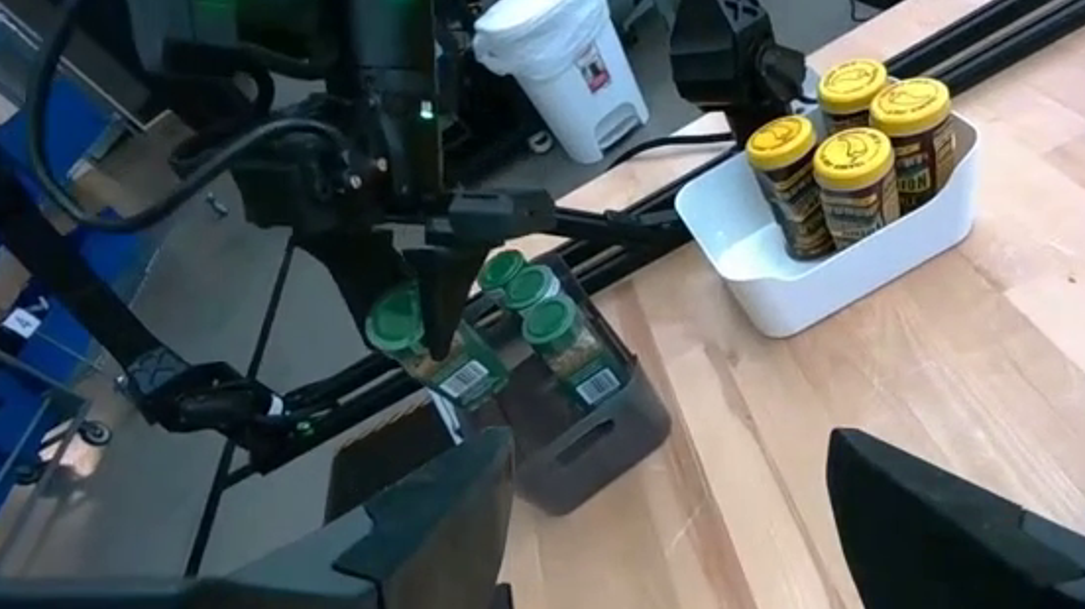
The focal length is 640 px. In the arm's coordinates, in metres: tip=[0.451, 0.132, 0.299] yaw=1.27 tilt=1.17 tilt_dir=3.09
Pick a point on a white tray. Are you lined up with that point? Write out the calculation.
White tray: at (789, 291)
Where the gripper would land, going straight down: below the image
Offset right in the image: about -0.011 m
Offset up in the image: about 0.270 m
Image right, in the arm's axes = (cos(yaw), sin(yaw)) = (cos(1.27), sin(1.27)) = (0.296, 0.955)
Image up, in the arm's axes = (-sin(yaw), cos(yaw)) = (-0.955, 0.296)
Move = offset right * image right + offset up * image up = -0.011 * (0.296, 0.955) + 0.270 * (-0.955, 0.296) = (-0.261, 0.069) m
Goal = tip + move = (0.451, 0.132) + (-0.261, 0.069) = (0.190, 0.201) m
Distance to move = sqrt((-0.261)^2 + 0.069^2) = 0.270 m
Lined up (within 0.02 m)? 0.270 >= 0.02, so no
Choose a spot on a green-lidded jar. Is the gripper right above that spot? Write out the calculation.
Green-lidded jar: at (464, 378)
Where the gripper would land, going straight down: below the image
Offset right in the image: about -0.209 m
Offset up in the image: about 0.204 m
Image right, in the arm's axes = (cos(yaw), sin(yaw)) = (cos(1.27), sin(1.27)) = (0.296, 0.955)
Image up, in the arm's axes = (-sin(yaw), cos(yaw)) = (-0.955, 0.296)
Move = offset right * image right + offset up * image up = -0.209 * (0.296, 0.955) + 0.204 * (-0.955, 0.296) = (-0.257, -0.139) m
Goal = tip + move = (0.451, 0.132) + (-0.257, -0.139) = (0.194, -0.007) m
Distance to move = sqrt((-0.257)^2 + (-0.139)^2) = 0.292 m
Lined up (within 0.02 m)? 0.292 >= 0.02, so no
